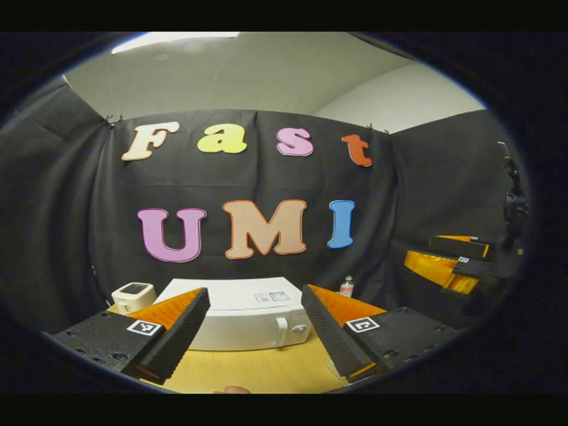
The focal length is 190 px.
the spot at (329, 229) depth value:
708mm
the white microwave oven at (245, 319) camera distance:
302mm
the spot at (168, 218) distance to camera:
542mm
